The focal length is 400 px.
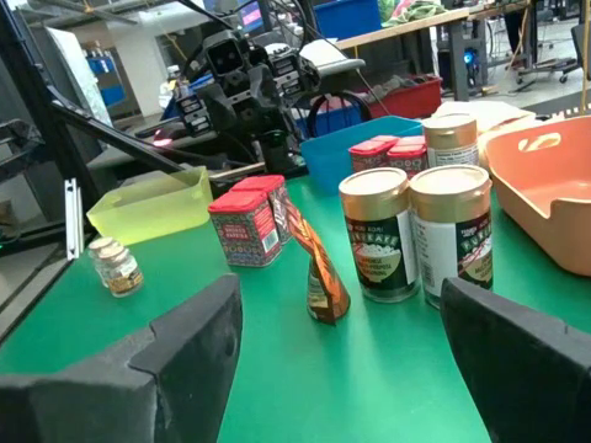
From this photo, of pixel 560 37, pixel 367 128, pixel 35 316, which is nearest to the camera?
pixel 35 316

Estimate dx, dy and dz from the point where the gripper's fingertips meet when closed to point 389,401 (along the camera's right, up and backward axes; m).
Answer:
(0.050, -0.104, -0.160)

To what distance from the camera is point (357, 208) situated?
1.058 feet

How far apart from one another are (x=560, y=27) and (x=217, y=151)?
212.96 inches

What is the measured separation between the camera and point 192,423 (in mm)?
71

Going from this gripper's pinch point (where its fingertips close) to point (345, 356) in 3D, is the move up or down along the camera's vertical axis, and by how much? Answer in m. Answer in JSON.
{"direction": "down", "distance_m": 0.089}

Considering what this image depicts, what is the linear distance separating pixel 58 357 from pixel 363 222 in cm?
35.0

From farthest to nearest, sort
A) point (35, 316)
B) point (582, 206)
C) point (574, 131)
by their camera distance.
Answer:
1. point (35, 316)
2. point (574, 131)
3. point (582, 206)

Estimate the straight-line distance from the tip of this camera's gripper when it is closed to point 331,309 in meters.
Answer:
0.241

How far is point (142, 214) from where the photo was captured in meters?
0.633

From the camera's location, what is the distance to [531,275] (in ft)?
1.135

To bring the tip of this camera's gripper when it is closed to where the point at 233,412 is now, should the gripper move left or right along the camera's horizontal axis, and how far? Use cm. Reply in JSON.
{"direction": "left", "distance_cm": 6.0}

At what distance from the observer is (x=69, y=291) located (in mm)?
562

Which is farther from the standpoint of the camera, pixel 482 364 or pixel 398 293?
pixel 398 293

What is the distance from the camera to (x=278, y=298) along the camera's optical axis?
418mm

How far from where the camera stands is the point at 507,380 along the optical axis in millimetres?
75

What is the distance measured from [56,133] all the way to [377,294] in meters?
0.630

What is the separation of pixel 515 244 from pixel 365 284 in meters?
0.166

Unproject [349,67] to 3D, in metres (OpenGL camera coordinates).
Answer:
(0.149, 0.425, -1.094)

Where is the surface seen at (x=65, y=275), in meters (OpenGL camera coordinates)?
(-0.353, -0.082, -0.620)

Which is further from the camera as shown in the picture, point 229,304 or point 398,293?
point 398,293

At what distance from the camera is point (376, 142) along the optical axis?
54.2cm

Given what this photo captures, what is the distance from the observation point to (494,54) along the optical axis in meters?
4.603

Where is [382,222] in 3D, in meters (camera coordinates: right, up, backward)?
(0.070, -0.001, -0.319)

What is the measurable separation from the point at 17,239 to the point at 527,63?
503.9 centimetres

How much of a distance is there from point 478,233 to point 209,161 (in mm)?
743

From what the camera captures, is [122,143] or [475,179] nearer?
[475,179]
